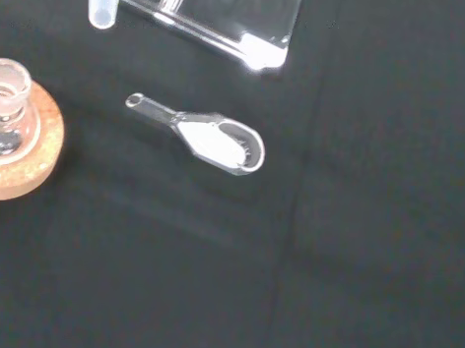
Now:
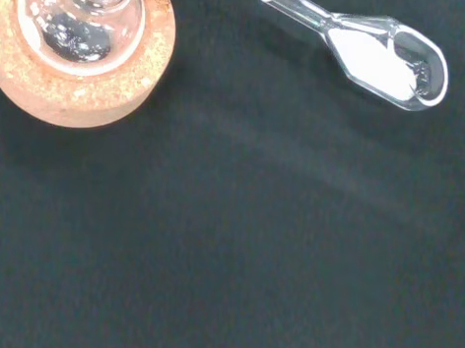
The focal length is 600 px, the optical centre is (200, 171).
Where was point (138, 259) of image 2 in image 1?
[44, 290]
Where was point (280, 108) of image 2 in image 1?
[146, 178]
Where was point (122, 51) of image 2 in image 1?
[25, 146]
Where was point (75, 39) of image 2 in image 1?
out of view
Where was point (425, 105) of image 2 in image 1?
[247, 171]
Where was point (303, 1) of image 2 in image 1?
[157, 105]
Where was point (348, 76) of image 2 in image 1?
[194, 153]
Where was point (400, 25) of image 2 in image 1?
[225, 118]
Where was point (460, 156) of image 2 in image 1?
[281, 204]
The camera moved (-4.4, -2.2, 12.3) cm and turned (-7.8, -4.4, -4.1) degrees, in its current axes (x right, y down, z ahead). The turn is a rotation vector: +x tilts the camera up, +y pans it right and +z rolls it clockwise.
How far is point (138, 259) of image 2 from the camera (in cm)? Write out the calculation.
Same point in image 1: (44, 290)
Lens distortion: small
Corrected for the turn = (44, 290) rotated by (7.8, 4.4, 4.1) degrees = (90, 196)
Shift in y = 196 - 259 = -63 px
Pixels from centre = 196 - 171 = 25 px
Depth = (focal length × move down - pixels from centre × move ahead) / shift = (600 × (-2.2) - 25 × 12.3) / (-63) = (-1320 - 307.5) / (-63) = -1627.5 / (-63) = 25.8 cm
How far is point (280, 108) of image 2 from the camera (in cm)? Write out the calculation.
Same point in image 1: (146, 178)
Lens distortion: small
Corrected for the turn = (146, 178) rotated by (7.8, 4.4, 4.1) degrees = (195, 94)
Shift in x = 195 - 280 = -85 px
Pixels from centre = 195 - 200 = -5 px
Depth = (focal length × move right - pixels from centre × move ahead) / shift = (600 × (-4.4) - (-5) × 12.3) / (-85) = (-2640 - (-61.5)) / (-85) = -2578.5 / (-85) = 30.3 cm
